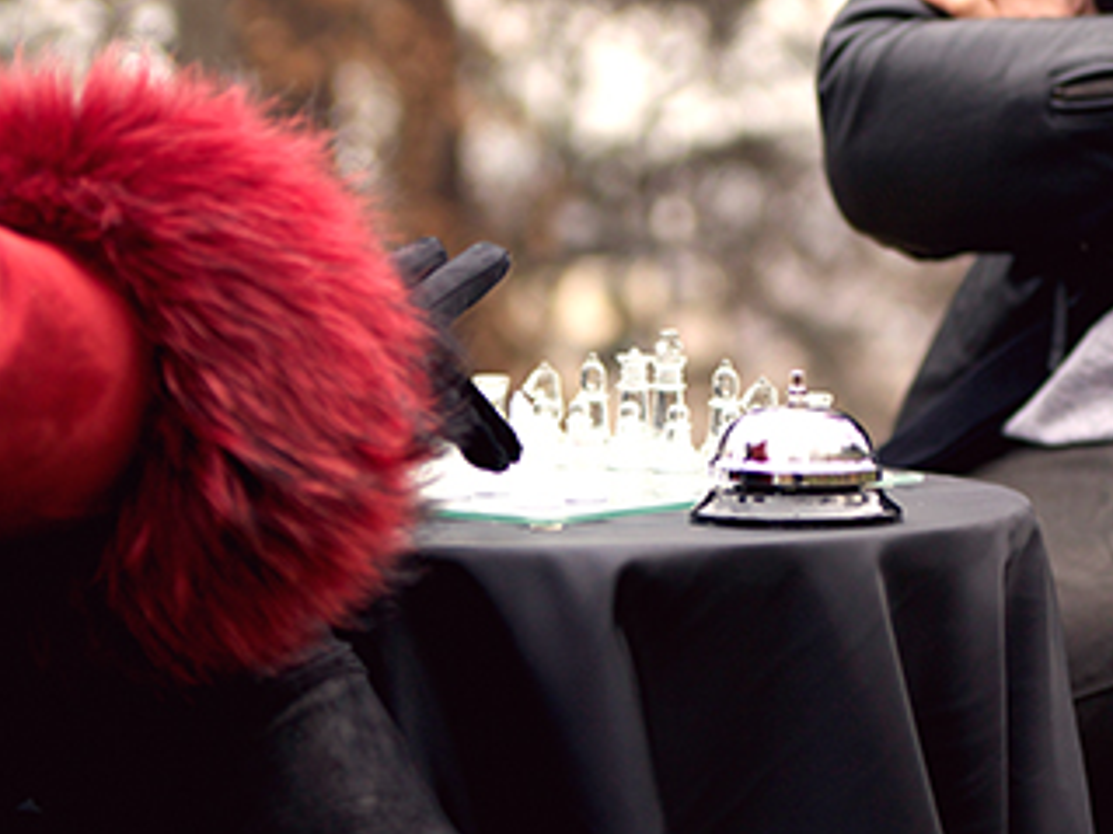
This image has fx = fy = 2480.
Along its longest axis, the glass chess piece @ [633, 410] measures 5.4 centimeters.
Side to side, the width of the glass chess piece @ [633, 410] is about 1.7 centimeters.
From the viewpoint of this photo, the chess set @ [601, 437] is 112.8 centimeters away.
